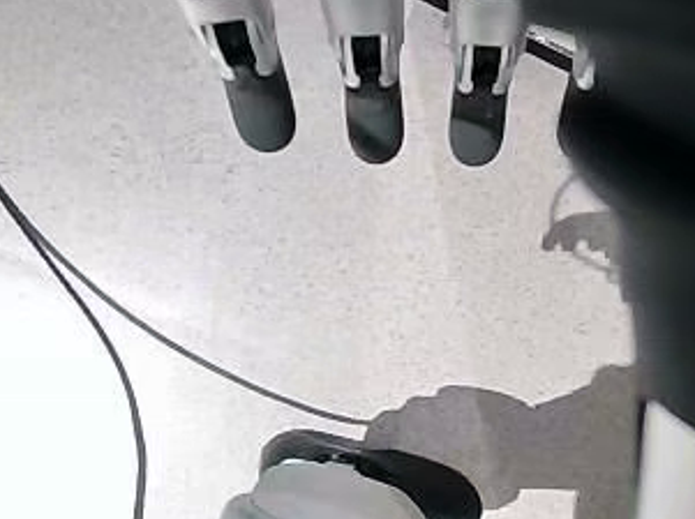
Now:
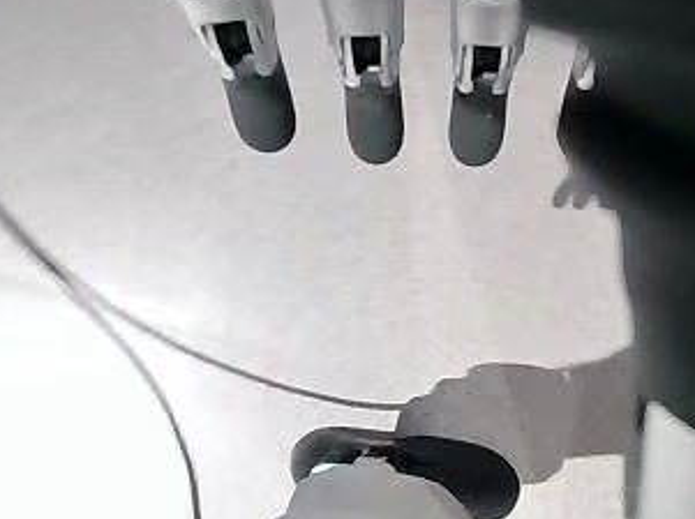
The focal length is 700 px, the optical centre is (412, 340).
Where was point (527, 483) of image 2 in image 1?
[489, 507]
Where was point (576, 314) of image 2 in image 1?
[552, 346]
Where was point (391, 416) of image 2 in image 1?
[360, 429]
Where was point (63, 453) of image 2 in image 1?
[32, 433]
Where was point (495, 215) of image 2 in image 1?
[482, 243]
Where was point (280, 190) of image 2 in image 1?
[277, 196]
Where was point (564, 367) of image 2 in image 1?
[535, 397]
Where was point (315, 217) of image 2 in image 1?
[307, 227]
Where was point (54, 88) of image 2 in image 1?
[65, 77]
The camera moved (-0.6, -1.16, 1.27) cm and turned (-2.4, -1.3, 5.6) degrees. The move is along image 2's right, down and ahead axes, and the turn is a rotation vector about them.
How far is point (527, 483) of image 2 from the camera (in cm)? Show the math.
Same point in image 1: (489, 507)
Lens distortion: small
Without the rotation = (489, 507) rotated by (2.4, 1.3, -5.6) degrees = (519, 468)
Disparity in y = 468 − 483 = -15 px
Pixels from centre = 468 − 340 = 128 px
Depth = (focal length × move down − pixels from centre × move ahead) ÷ disparity = (700 × (-1.16) − 128 × 1.27) ÷ (-15) = (-812 − 162.56) ÷ (-15) = -974.56 ÷ (-15) = 65.0 cm
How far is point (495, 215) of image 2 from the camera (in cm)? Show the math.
Same point in image 1: (482, 243)
Lens distortion: small
Without the rotation = (482, 243) rotated by (2.4, 1.3, -5.6) degrees = (487, 205)
Disparity in y = 205 − 215 = -10 px
Pixels from centre = 205 − 340 = -135 px
Depth = (focal length × move down − pixels from centre × move ahead) ÷ disparity = (700 × (-1.16) − (-135) × 1.27) ÷ (-10) = (-812 − (-171.45)) ÷ (-10) = -640.55 ÷ (-10) = 64.1 cm
